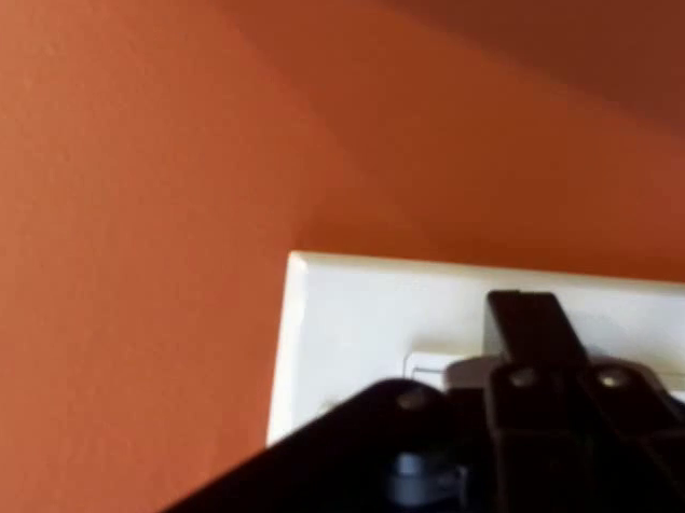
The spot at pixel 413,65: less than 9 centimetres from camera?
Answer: no
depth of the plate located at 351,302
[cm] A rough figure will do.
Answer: 18 centimetres
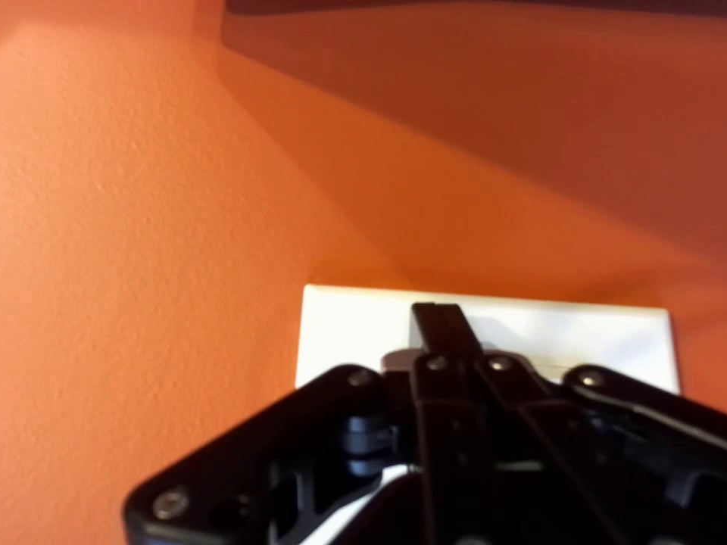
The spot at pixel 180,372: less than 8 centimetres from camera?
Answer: no
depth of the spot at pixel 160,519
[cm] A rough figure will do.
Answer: 8 centimetres
